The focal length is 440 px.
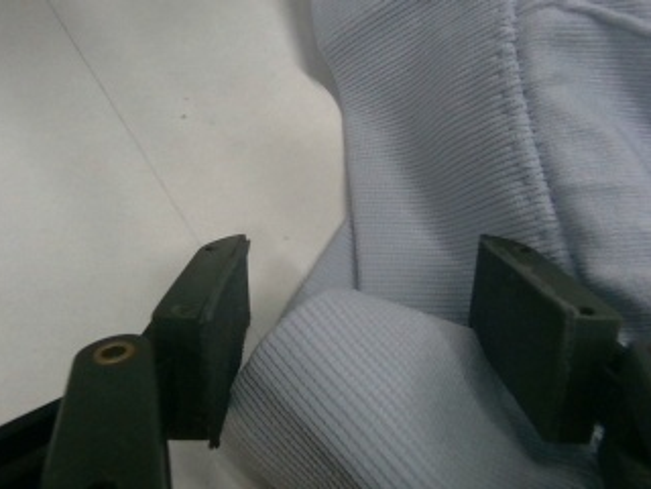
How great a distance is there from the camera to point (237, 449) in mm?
86

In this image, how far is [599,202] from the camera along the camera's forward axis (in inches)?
3.77

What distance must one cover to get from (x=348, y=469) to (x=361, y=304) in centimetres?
3.0

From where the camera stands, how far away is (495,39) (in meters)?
0.106

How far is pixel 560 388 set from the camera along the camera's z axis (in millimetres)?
66

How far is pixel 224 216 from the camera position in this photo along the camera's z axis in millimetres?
121

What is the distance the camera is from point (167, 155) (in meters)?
0.128

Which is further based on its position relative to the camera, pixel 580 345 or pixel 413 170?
pixel 413 170

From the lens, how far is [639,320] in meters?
0.083

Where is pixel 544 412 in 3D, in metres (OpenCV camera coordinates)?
(0.034, 0.026, 0.069)

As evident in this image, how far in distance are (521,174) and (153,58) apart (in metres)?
0.118

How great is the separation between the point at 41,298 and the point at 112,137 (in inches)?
1.96

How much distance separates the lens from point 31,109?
13.1cm

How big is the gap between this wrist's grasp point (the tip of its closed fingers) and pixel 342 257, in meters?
0.008

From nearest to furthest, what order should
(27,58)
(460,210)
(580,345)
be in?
(580,345) < (460,210) < (27,58)

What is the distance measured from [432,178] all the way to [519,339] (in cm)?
5.7

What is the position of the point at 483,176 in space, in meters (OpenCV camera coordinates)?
(0.039, -0.017, 0.109)

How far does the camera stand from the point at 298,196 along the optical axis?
12.6 cm

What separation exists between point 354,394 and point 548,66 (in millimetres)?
85

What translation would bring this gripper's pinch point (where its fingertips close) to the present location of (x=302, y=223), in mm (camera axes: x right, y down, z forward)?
(-14, -12, 10)

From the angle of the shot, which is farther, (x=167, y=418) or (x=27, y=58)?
(x=27, y=58)

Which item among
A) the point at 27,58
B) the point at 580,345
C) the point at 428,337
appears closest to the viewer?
the point at 580,345

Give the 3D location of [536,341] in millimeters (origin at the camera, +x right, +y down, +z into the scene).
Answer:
(34, 16, 72)

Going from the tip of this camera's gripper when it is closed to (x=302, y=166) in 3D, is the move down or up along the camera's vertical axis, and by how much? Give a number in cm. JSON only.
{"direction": "up", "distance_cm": 2.9}

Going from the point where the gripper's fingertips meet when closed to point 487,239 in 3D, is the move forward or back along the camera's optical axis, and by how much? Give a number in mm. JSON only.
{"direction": "back", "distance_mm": 21}

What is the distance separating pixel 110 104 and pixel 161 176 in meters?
0.031
